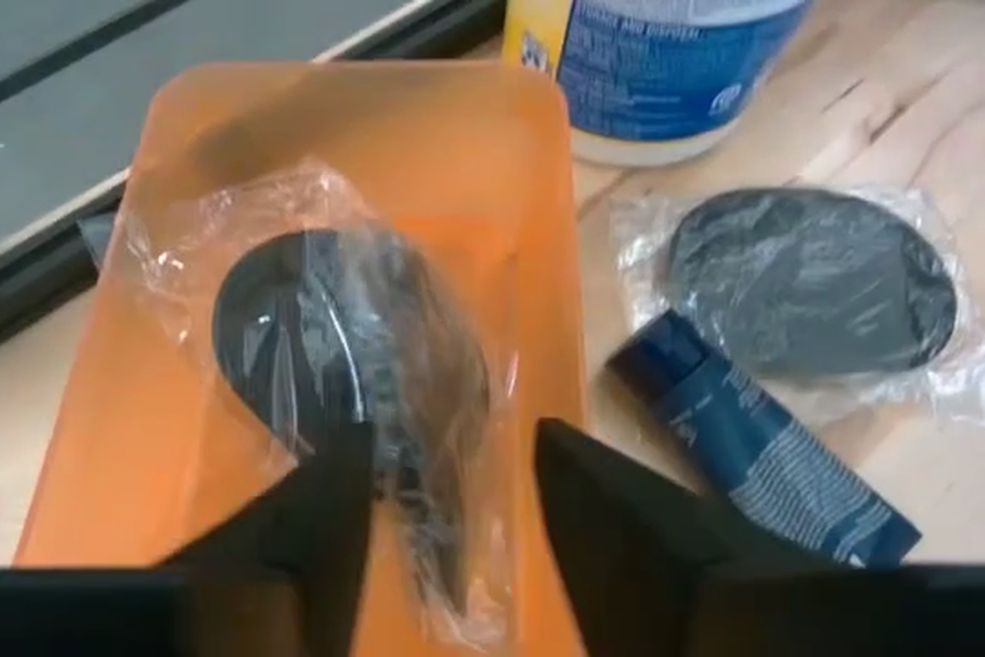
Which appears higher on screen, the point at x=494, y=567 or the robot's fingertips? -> the robot's fingertips
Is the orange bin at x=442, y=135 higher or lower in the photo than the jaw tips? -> higher
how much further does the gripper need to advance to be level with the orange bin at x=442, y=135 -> ~113 mm
